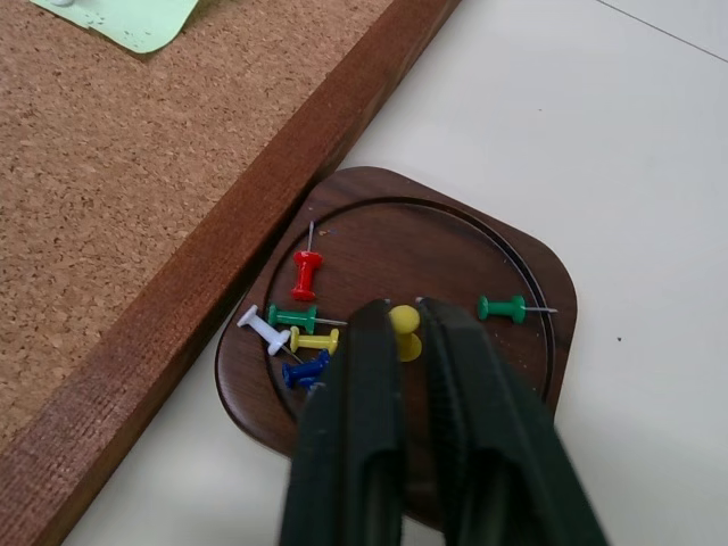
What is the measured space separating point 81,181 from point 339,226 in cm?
7.5

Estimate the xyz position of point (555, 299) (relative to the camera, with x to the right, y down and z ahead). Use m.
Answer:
(0.062, 0.008, 0.137)

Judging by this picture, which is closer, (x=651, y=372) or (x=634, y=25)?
(x=651, y=372)

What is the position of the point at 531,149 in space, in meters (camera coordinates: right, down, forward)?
(0.067, -0.047, 0.167)

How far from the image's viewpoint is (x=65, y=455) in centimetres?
9.4

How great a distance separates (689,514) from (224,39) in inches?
8.29

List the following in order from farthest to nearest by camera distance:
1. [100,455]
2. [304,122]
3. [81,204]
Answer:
[304,122] → [81,204] → [100,455]

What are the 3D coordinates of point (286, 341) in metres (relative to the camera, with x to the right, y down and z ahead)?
(-0.018, 0.018, 0.116)

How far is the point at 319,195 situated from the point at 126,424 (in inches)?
3.13

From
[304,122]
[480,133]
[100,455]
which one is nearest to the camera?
[100,455]

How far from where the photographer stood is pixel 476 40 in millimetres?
186

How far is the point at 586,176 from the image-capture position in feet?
0.544

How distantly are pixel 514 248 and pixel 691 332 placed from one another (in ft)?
0.225

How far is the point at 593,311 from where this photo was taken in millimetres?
145

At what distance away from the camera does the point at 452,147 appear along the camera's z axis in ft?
0.525

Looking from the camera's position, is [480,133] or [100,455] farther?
[480,133]

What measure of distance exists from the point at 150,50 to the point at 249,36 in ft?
0.113

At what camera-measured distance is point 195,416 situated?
0.369ft

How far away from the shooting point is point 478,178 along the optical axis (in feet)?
0.515

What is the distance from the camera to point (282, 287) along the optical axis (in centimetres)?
12.3

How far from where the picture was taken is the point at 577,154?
170 mm

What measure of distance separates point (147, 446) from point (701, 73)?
0.886 feet

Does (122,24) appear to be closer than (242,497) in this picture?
No
